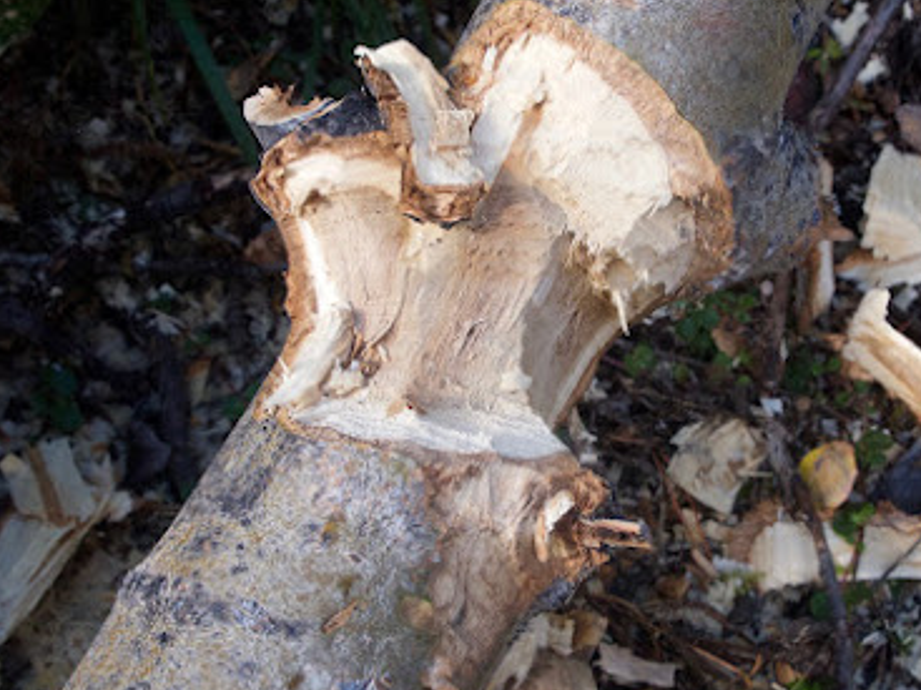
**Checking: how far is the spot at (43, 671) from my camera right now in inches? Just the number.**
25.2

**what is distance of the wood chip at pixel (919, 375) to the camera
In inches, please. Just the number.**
28.0

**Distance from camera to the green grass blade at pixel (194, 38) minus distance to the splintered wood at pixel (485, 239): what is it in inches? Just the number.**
6.5

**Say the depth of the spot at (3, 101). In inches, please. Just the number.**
27.3

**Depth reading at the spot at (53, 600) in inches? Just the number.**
25.6

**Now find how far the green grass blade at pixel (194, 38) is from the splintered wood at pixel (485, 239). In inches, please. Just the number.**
9.6

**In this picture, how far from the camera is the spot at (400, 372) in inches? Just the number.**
20.3

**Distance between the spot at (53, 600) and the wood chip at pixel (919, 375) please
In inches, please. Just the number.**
15.9

